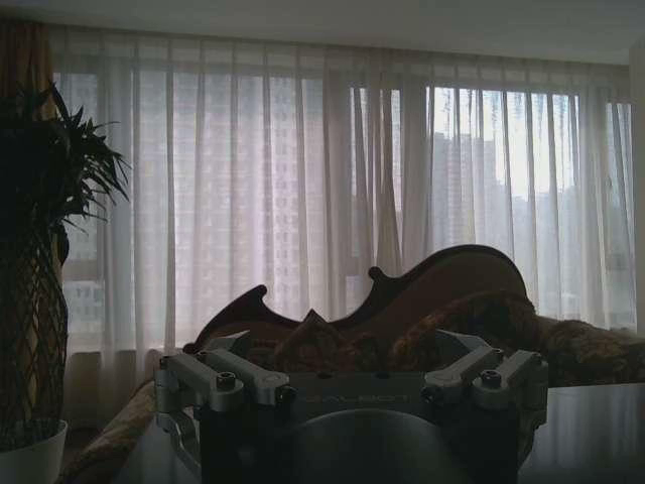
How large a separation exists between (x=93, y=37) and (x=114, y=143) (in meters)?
0.622

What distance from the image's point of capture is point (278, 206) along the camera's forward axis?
2462 mm

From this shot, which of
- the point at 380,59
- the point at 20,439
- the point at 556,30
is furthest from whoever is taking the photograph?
the point at 380,59

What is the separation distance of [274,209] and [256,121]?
1.813 feet

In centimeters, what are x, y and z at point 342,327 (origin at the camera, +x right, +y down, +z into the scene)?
(8.6, 38.7, 186.6)

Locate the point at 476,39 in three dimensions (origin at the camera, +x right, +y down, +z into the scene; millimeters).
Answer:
(890, -1198, 2302)

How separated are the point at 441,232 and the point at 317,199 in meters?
0.861

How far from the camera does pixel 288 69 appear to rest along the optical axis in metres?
2.481

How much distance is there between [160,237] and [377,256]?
52.45 inches

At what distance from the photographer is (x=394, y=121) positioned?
261.0 centimetres

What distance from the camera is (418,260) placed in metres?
2.589

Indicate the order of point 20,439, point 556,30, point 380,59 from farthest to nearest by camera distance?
point 380,59 → point 556,30 → point 20,439

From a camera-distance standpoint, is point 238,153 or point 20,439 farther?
point 238,153

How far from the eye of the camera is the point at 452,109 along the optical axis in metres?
2.677

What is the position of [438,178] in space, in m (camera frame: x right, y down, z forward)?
(0.768, -0.440, 2.648)

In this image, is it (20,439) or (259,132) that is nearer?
(20,439)

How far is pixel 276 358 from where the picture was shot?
150.9 cm

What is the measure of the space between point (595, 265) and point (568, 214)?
0.421 m

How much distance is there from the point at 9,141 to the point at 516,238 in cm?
277.3

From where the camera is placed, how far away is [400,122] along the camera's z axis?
8.585ft

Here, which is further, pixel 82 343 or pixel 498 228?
pixel 498 228

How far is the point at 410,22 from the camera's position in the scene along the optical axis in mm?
2115

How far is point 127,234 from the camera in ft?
7.648
